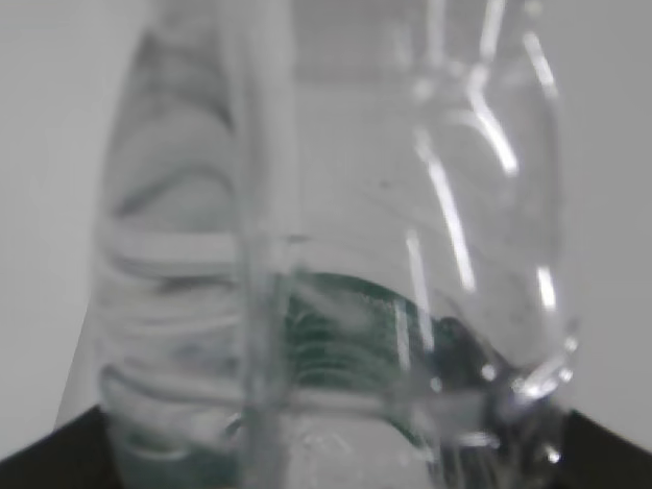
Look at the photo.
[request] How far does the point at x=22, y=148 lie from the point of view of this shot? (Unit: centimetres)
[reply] 42.6 cm.
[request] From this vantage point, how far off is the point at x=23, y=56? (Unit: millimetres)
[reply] 389 mm.
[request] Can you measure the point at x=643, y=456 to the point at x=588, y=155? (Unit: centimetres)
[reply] 30.3 cm.
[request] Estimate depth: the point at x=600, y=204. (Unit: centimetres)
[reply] 32.6 cm.
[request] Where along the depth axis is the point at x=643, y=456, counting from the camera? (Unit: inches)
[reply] 2.7 in.
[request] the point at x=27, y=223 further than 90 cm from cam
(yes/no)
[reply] No.
